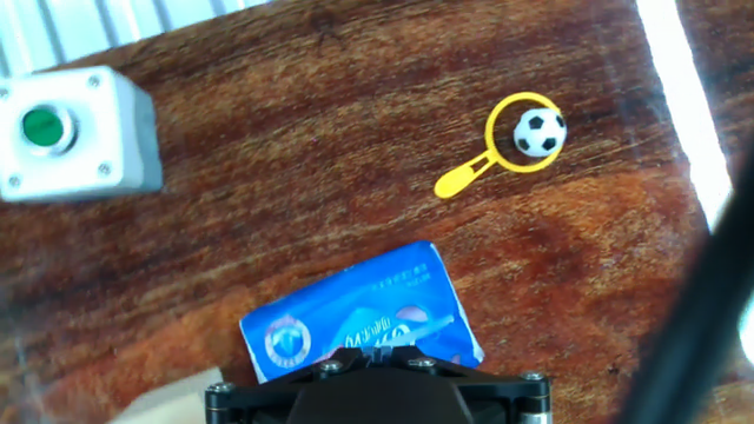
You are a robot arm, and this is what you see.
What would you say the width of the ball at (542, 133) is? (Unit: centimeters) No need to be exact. About 4 cm.
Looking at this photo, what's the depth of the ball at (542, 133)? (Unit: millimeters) About 379 mm.
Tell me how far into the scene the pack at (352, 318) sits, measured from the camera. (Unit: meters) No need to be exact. About 0.35 m.
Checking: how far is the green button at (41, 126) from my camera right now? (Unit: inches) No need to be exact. About 12 in.
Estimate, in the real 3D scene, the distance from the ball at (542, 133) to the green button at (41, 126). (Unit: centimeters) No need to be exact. About 32 cm.
